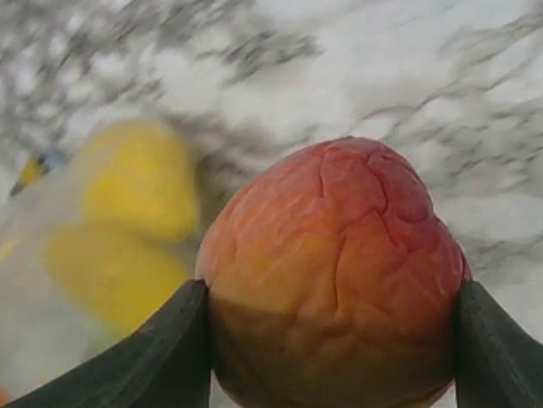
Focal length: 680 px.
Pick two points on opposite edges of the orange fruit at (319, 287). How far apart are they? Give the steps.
Physical size: about 5.5 cm
Edge pixels: (210, 307), (467, 262)
Size in the image = sqrt((467 - 210)^2 + (307 - 262)^2) = 261 px
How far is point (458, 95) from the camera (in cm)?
35.8
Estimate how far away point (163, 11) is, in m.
0.438
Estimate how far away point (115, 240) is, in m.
0.358
